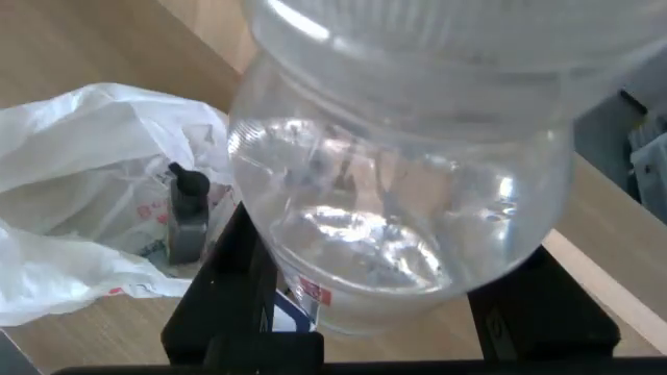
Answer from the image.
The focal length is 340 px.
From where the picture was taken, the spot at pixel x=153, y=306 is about 0.375 m away.
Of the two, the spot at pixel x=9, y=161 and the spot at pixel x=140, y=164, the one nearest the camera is the spot at pixel x=9, y=161.
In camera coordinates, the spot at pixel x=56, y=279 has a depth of 0.285 m.
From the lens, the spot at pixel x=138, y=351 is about 0.345 m away.
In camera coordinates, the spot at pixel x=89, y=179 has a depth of 0.408 m.
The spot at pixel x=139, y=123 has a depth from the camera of 0.438 m.
